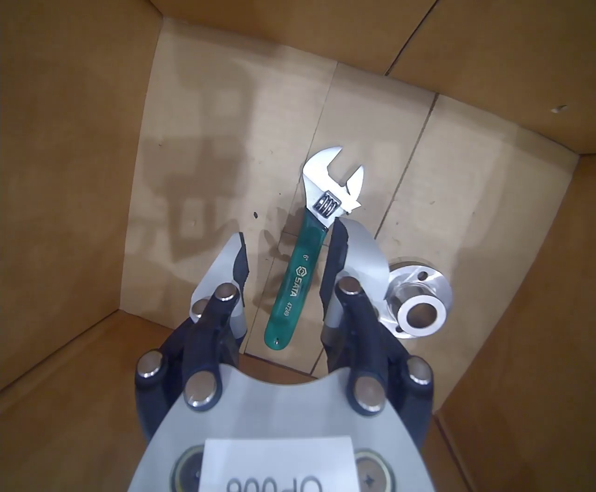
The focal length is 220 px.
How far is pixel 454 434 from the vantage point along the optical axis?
0.164 meters

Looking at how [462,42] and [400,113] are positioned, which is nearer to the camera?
[462,42]

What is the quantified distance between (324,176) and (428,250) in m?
0.090

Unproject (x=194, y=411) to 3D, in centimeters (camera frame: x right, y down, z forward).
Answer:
(-2.4, 4.3, 5.3)

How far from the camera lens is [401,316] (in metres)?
0.144

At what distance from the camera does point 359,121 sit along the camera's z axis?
0.137 metres

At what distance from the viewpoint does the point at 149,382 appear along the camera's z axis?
0.206 ft

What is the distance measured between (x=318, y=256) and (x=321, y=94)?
0.339 ft

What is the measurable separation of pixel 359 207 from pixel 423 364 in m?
0.100

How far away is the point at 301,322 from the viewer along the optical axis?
0.563ft

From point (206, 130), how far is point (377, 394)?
0.164m

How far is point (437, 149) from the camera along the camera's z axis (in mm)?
138

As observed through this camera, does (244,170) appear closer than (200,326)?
No

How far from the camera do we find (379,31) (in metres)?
0.094

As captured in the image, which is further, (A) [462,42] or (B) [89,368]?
(B) [89,368]

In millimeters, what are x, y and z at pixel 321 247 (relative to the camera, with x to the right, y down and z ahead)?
(20, 7, 151)

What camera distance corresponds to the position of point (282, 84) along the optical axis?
136 mm
